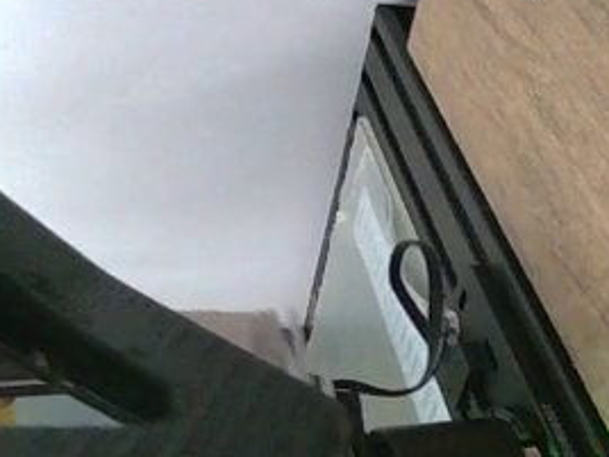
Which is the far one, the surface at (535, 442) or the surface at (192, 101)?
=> the surface at (192, 101)
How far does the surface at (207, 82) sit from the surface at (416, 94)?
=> 14.3 centimeters
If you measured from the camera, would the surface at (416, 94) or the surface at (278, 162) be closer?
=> the surface at (416, 94)
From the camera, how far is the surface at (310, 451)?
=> 7.6 centimeters
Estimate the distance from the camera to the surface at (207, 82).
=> 54.6 centimeters
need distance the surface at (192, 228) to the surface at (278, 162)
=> 7.8 centimeters
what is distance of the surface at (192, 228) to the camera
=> 62.2 centimeters
